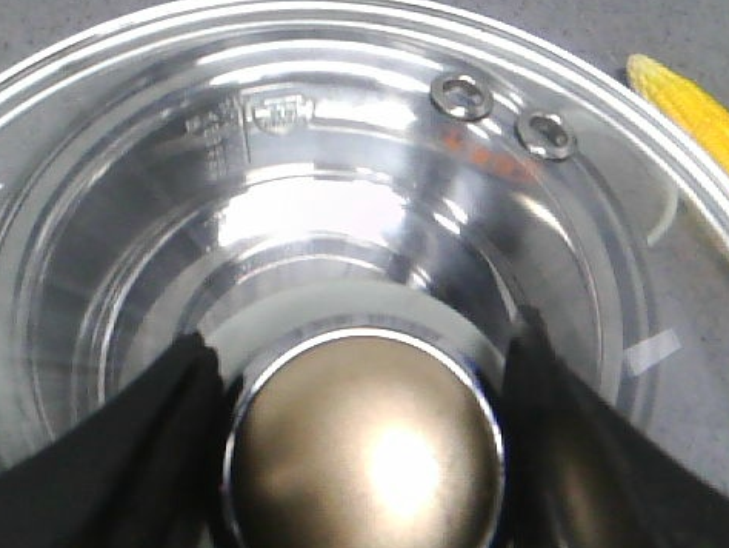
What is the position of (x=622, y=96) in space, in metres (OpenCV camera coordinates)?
(0.065, -0.045, 0.189)

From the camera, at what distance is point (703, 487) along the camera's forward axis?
0.082 metres

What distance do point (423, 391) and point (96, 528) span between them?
50 mm

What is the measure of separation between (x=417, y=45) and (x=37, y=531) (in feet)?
0.501

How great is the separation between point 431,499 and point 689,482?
0.114 ft

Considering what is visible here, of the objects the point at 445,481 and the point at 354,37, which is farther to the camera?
the point at 354,37

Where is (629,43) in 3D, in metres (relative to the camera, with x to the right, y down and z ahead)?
(0.177, -0.153, 0.494)

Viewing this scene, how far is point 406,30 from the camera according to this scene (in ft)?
0.622

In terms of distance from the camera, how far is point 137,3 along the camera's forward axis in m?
0.475

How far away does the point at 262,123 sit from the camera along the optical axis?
0.660ft

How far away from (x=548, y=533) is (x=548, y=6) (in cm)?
46.8

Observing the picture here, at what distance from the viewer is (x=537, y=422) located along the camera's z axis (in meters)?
0.106

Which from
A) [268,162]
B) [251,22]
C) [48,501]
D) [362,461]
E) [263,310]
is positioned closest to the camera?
[48,501]

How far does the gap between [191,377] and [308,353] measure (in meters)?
0.017

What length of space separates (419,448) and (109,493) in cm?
4.4

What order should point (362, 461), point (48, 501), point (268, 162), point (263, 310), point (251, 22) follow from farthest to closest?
1. point (268, 162)
2. point (251, 22)
3. point (263, 310)
4. point (362, 461)
5. point (48, 501)

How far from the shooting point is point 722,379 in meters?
0.383

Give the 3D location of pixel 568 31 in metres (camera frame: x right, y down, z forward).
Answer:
(0.136, -0.162, 0.495)

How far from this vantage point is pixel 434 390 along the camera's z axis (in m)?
0.110

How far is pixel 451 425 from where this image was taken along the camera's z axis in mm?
108

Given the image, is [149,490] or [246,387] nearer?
[149,490]

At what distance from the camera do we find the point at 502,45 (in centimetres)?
19.0

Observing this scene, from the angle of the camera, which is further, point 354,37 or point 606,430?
point 354,37
